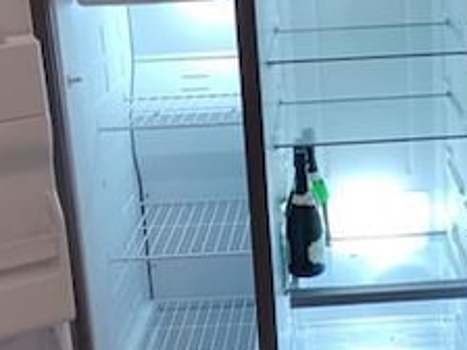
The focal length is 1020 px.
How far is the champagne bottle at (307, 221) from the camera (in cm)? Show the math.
Endpoints: (305, 145), (304, 280)
Real size ≈ 31.6 cm
Size in the image = √((305 − 304)² + (280 − 145)²) = 135 px
Depth = focal length × real size ÷ size in the image = 1020 × 31.6 ÷ 135 = 238.8 cm
